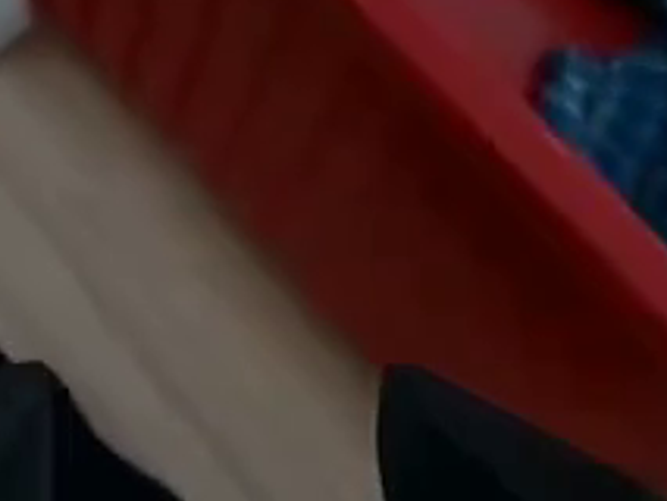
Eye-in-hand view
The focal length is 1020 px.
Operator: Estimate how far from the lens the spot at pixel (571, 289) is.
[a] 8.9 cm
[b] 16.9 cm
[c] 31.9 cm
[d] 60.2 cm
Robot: c
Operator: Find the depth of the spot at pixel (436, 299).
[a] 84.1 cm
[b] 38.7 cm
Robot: b
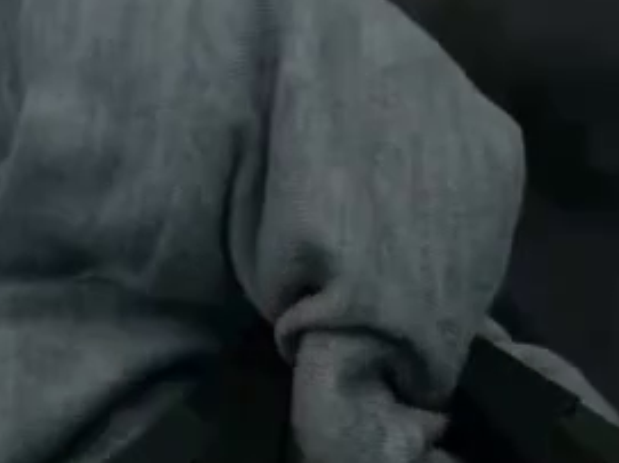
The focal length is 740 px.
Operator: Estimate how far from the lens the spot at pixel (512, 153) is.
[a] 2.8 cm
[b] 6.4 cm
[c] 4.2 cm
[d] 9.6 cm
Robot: d
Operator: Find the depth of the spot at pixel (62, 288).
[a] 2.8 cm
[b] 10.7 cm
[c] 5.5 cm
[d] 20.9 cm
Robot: b
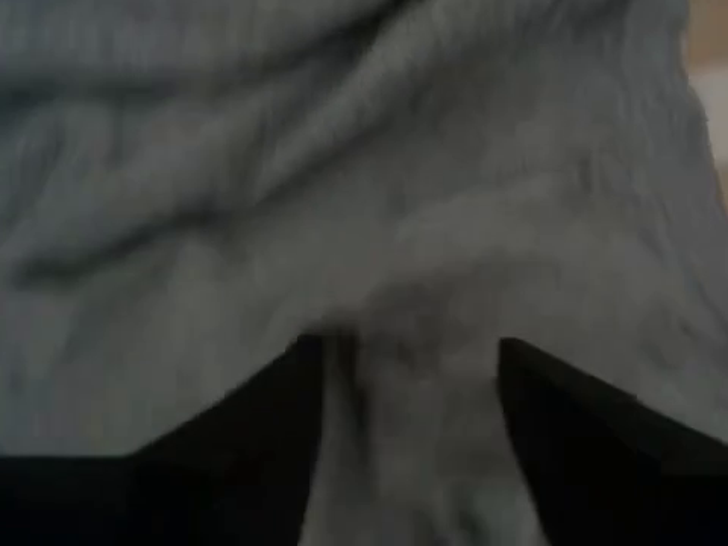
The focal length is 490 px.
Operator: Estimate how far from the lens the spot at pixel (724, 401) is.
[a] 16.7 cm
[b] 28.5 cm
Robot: a
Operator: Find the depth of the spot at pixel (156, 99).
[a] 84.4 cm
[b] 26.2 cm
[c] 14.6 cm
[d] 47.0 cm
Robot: c
